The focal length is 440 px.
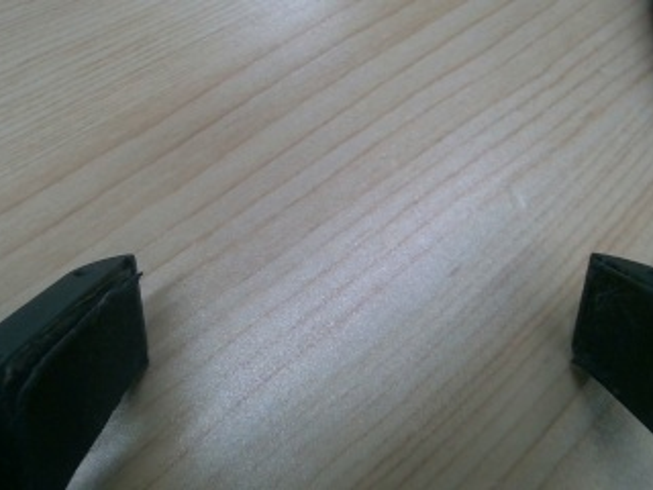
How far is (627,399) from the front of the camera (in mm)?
76

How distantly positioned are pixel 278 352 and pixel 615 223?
8.7cm

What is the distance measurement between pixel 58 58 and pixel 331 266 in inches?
4.13

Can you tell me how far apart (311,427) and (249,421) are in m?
0.01

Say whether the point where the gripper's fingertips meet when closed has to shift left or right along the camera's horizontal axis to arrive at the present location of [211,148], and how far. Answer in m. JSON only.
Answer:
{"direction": "left", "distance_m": 0.037}

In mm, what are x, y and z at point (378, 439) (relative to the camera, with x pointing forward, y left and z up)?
(90, -10, -40)

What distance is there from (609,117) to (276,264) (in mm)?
99

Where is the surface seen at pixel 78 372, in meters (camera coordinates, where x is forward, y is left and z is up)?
(0.063, 0.036, -0.019)

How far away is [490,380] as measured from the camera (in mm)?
95

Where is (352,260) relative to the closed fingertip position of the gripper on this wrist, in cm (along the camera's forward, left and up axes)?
(-0.8, 0.0, 0.4)

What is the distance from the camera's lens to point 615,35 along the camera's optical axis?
0.13m

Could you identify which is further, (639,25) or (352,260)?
(639,25)

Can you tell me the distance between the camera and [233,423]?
3.58 inches

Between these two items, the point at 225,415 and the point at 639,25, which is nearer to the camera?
the point at 225,415

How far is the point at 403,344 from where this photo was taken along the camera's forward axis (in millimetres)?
98

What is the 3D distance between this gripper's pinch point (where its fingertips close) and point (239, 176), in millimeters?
38

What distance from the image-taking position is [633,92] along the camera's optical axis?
126mm

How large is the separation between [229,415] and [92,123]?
87 millimetres

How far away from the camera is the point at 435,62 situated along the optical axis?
0.425 ft

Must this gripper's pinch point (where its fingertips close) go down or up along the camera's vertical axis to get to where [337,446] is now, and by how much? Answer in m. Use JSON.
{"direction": "down", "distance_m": 0.033}

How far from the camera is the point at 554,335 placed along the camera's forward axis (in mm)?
99

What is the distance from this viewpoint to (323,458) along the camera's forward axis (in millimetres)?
89

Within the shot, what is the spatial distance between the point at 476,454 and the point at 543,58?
0.11 m

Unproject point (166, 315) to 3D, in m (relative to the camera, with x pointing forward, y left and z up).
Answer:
(0.099, 0.036, -0.016)

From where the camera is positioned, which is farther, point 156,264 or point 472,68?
point 472,68
